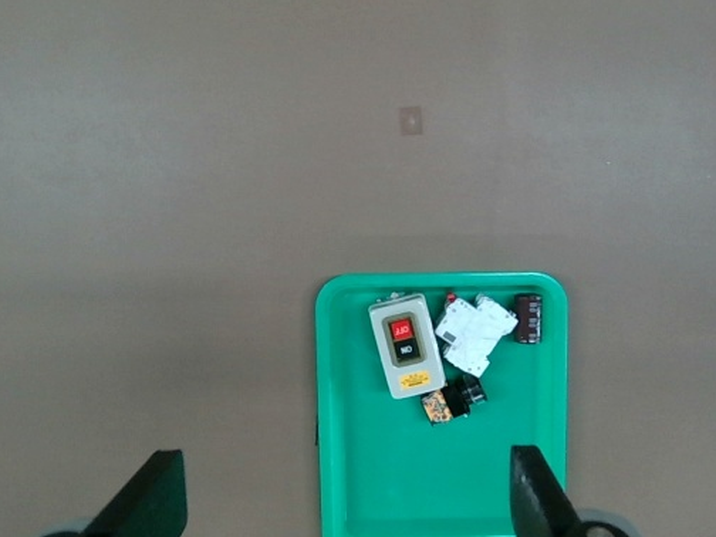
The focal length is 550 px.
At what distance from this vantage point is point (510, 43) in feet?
1.836

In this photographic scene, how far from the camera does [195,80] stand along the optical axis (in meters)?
0.582

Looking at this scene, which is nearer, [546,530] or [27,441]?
[546,530]

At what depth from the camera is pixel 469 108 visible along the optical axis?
570mm

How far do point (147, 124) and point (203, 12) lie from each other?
5.19 inches

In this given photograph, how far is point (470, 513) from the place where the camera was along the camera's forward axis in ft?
2.046

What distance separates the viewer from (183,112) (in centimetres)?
58.7

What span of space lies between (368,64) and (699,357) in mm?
483

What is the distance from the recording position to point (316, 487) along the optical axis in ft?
2.074

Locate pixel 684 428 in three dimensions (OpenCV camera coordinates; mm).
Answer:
(366, 180, 602)

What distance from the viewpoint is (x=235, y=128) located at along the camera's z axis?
1.922ft

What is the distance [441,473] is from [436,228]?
0.905ft

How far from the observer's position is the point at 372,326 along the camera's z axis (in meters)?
0.556

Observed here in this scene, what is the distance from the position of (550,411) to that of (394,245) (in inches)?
9.75

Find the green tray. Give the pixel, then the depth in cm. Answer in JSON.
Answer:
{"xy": [353, 472], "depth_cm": 62.5}

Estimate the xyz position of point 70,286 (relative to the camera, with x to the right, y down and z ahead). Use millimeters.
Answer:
(-314, 19, 617)

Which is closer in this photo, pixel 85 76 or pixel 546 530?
pixel 546 530

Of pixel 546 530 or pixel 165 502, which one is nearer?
pixel 546 530
